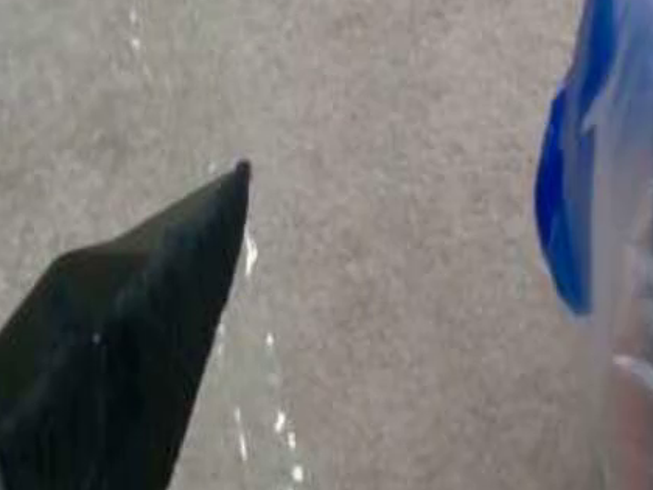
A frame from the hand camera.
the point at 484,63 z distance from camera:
0.374 meters.
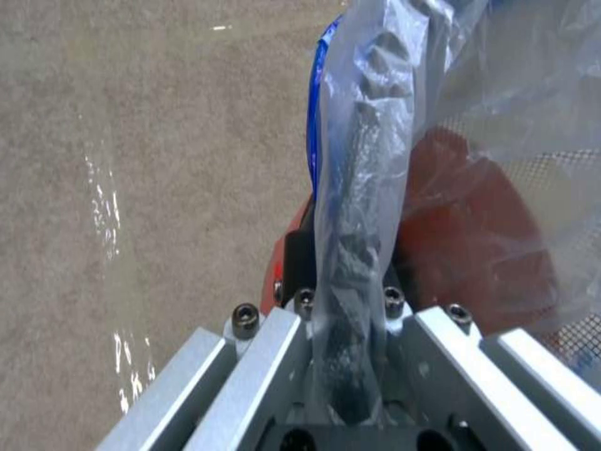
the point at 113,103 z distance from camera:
0.496 meters.
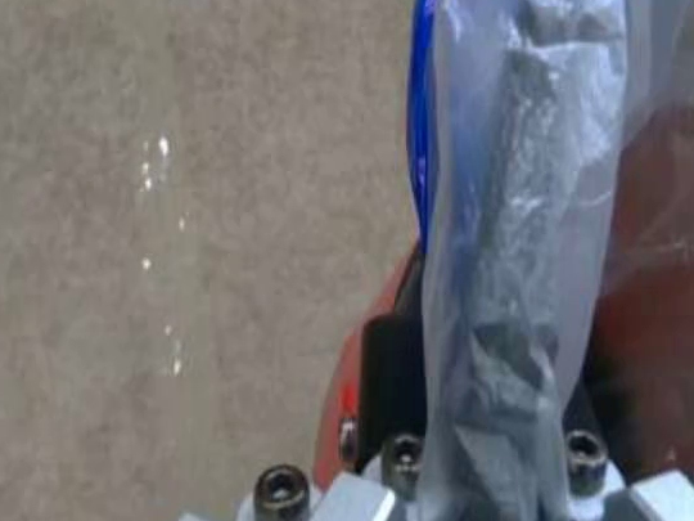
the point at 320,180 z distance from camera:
0.511 meters.
